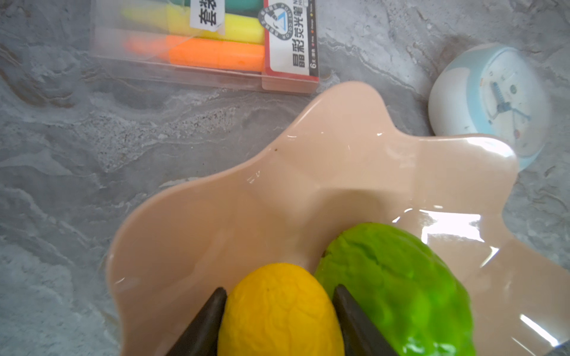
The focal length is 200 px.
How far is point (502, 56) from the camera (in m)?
0.165
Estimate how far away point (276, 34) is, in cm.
13.5
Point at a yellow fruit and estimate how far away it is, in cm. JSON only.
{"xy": [277, 314], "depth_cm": 6.9}
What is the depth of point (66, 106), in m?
0.119
